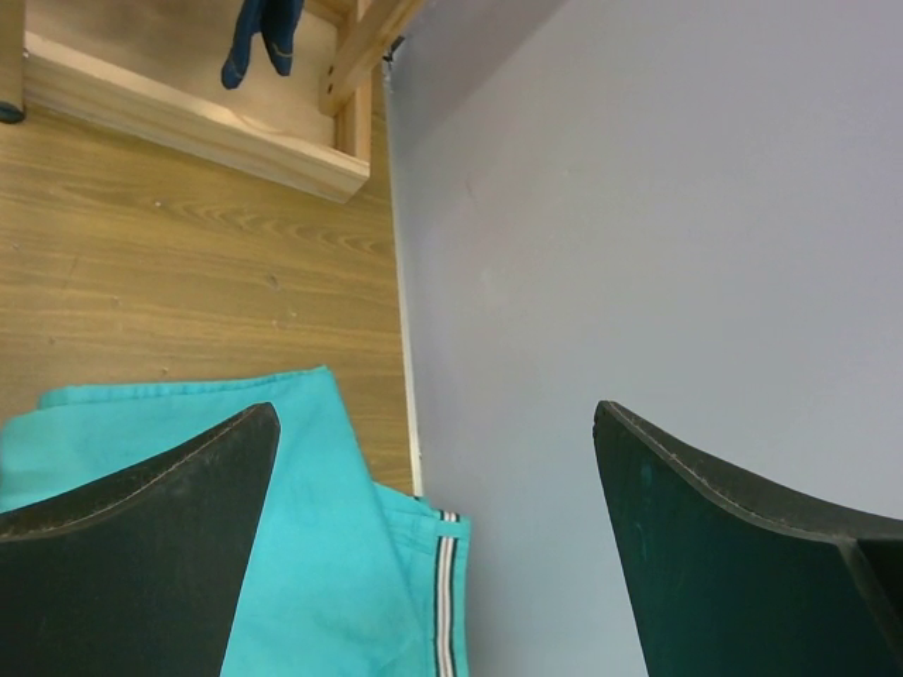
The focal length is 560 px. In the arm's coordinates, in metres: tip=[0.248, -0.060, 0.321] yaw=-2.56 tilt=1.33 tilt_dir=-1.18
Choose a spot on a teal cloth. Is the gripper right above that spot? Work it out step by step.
Teal cloth: pixel (336, 600)
Where the gripper would land: (180, 512)
Gap right in the image ≈ 0.106 m
Gap up in the image ≈ -0.059 m
Image right, in the arm's axes = (cos(yaw), sin(yaw)) = (cos(-2.56), sin(-2.56)) = (-0.836, -0.549)
Image up, in the arm's axes = (-sin(yaw), cos(yaw)) = (0.549, -0.836)
Move = gap right × image right + gap up × image up = 0.106 × (-0.836, -0.549) + (-0.059) × (0.549, -0.836) = (-0.121, -0.009) m
Goal = tip + move = (0.248, -0.060) + (-0.121, -0.009) = (0.127, -0.069) m
Length of the move = √((-0.121)² + (-0.009)²) = 0.121 m
Lined up (within 0.02 m)? 0.121 ≥ 0.02, so no
